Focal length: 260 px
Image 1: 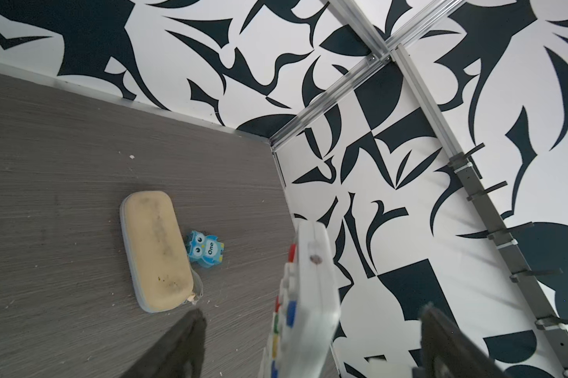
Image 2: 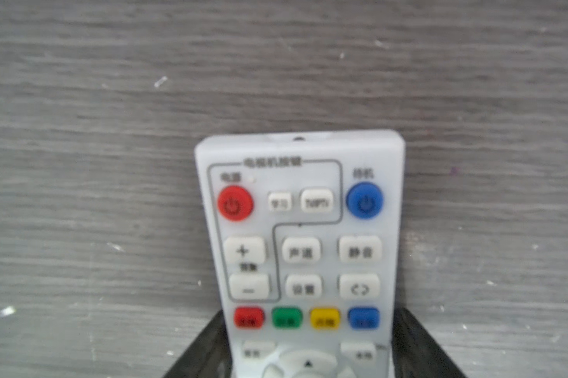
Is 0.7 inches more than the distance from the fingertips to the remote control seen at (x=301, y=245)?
no

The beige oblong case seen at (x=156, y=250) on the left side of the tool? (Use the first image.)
yes

